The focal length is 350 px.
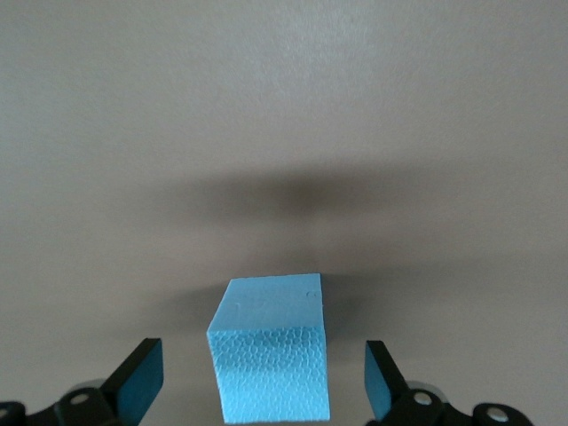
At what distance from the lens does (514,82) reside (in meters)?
0.178

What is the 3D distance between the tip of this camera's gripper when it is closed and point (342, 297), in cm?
7.1

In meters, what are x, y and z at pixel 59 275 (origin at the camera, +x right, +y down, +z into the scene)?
(-0.149, 0.038, 0.223)

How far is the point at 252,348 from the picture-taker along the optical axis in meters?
0.156

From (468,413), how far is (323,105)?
0.217 m

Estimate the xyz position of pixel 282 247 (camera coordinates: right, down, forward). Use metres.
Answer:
(-0.003, 0.018, 0.210)

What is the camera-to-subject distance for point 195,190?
0.202 m

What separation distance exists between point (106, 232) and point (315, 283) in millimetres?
133

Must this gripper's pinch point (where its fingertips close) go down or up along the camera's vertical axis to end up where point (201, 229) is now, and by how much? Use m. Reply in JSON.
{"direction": "up", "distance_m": 0.055}

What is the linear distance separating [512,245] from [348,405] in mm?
153

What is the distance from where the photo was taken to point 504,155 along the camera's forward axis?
0.189 meters

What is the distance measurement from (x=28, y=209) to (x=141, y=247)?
0.072m

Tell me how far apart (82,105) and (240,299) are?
140mm

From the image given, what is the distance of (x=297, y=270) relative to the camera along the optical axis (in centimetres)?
21.4

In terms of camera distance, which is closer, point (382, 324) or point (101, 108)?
point (101, 108)

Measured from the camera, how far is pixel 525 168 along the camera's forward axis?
19.0 centimetres

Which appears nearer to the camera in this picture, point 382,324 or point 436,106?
point 436,106

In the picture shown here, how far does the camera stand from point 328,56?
0.178m

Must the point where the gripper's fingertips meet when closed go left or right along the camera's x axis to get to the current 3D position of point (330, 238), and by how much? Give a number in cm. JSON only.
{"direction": "right", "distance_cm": 3.7}

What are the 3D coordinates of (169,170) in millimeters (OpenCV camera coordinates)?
(-68, -27, 200)

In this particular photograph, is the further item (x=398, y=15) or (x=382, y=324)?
(x=382, y=324)

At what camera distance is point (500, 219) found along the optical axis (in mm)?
199

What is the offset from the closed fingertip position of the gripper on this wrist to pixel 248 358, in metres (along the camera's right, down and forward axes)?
(-0.007, 0.003, -0.006)

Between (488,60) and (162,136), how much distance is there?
7.02 inches

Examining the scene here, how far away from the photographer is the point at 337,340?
227mm
